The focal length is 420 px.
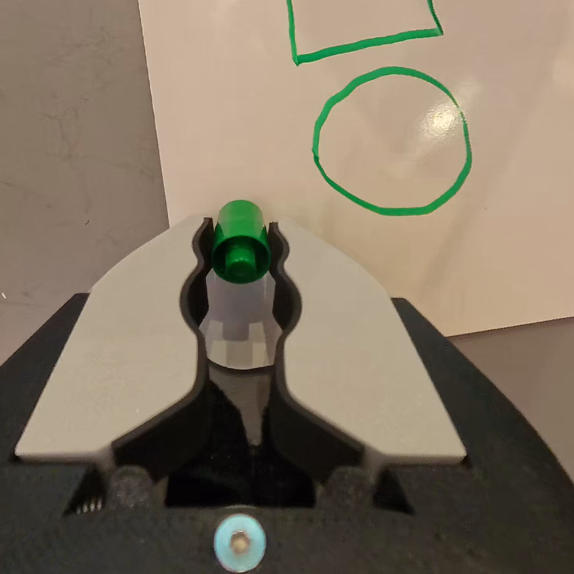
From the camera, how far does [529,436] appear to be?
0.235ft

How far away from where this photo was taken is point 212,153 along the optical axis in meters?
0.143

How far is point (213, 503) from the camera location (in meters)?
0.144

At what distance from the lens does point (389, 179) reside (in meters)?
0.154

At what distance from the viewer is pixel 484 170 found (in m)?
0.161

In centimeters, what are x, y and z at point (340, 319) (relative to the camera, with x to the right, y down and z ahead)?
(1.0, 0.6, 8.9)

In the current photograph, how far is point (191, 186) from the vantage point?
0.142 meters

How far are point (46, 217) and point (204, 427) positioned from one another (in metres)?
0.101

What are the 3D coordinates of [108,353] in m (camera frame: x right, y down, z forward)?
(-0.034, 0.012, 0.076)

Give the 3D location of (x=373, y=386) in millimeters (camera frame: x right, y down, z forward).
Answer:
(14, 17, 76)

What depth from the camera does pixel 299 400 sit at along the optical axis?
7.3cm

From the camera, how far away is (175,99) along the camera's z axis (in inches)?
5.54

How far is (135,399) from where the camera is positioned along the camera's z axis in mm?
69
